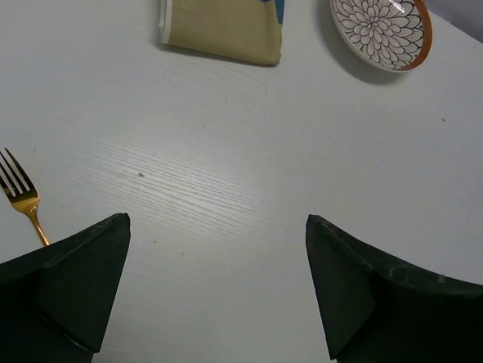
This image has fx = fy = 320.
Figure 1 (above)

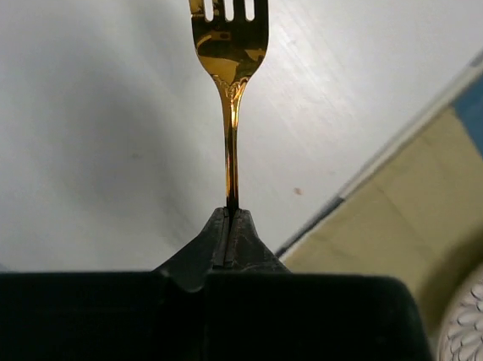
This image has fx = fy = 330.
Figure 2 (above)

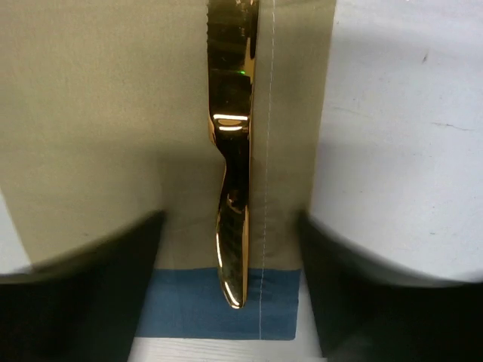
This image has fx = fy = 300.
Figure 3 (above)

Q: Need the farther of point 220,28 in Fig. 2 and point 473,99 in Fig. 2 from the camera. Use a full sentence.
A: Depth comparison of point 220,28 in Fig. 2 and point 473,99 in Fig. 2: the farther is point 473,99 in Fig. 2.
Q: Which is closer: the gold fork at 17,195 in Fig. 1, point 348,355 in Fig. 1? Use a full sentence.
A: When the gold fork at 17,195 in Fig. 1 and point 348,355 in Fig. 1 are compared by distance to the camera, the closer is point 348,355 in Fig. 1.
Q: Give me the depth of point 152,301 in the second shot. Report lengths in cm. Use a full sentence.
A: Point 152,301 in the second shot sits 3.8 cm from the camera.
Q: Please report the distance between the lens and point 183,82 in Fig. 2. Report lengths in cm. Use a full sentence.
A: Point 183,82 in Fig. 2 appears at a camera distance of 21.9 cm.
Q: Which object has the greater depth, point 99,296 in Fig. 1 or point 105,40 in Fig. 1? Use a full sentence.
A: Given point 99,296 in Fig. 1 and point 105,40 in Fig. 1, the farther one from the lens is point 105,40 in Fig. 1.
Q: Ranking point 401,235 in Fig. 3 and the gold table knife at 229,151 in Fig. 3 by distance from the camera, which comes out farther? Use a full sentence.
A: For point 401,235 in Fig. 3 versus the gold table knife at 229,151 in Fig. 3, the deeper object is point 401,235 in Fig. 3.
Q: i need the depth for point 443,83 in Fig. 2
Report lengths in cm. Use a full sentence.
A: Point 443,83 in Fig. 2 is at a depth of 23.8 cm.
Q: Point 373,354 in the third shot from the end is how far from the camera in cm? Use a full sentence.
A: The image puts point 373,354 in the third shot from the end at a depth of 8.1 cm.
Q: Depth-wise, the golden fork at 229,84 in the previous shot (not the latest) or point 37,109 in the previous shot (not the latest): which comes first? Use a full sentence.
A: Looking at the golden fork at 229,84 in the previous shot (not the latest) and point 37,109 in the previous shot (not the latest), what sits nearer the lens is the golden fork at 229,84 in the previous shot (not the latest).
